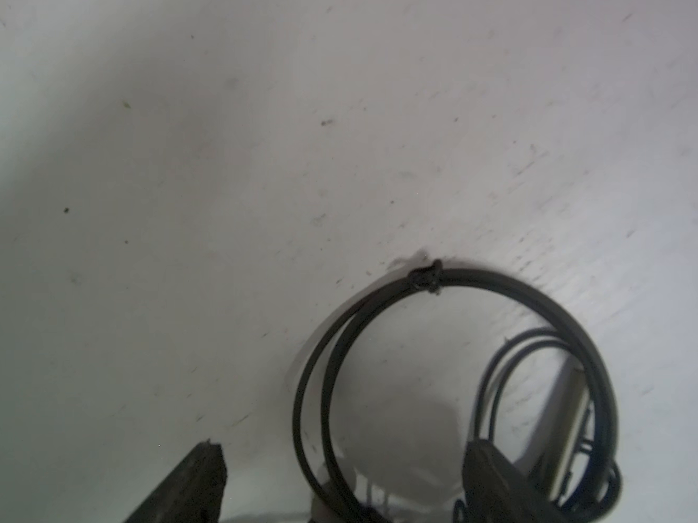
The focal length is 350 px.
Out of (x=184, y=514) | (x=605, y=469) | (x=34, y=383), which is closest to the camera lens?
(x=184, y=514)

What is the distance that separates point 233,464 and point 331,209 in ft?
0.27

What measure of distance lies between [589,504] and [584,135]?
0.09 m

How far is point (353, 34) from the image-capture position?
9.8 centimetres

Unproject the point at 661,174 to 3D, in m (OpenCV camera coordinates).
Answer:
(0.080, -0.021, 0.091)

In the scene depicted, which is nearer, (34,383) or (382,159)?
(382,159)

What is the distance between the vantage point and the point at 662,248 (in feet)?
0.30

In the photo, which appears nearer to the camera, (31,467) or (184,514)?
(184,514)

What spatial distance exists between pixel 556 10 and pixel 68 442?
0.635 feet

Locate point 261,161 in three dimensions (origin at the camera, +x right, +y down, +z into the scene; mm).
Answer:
(-26, -28, 104)

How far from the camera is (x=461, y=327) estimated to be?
0.331 feet

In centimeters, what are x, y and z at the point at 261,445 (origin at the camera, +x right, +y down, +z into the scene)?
(-2.8, 5.4, 11.2)

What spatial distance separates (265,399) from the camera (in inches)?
4.35

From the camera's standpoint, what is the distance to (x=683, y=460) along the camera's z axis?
97 mm

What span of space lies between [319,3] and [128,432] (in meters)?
0.14

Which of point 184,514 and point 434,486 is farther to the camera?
point 434,486

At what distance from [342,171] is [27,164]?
0.10 meters

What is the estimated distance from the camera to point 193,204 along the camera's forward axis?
4.25 inches

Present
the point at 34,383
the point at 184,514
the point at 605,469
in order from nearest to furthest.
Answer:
1. the point at 184,514
2. the point at 605,469
3. the point at 34,383

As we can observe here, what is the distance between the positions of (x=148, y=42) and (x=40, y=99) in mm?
41

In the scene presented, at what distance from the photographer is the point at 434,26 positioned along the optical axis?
9.5 cm

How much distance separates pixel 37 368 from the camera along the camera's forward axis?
120 mm

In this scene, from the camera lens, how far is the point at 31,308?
0.12 metres
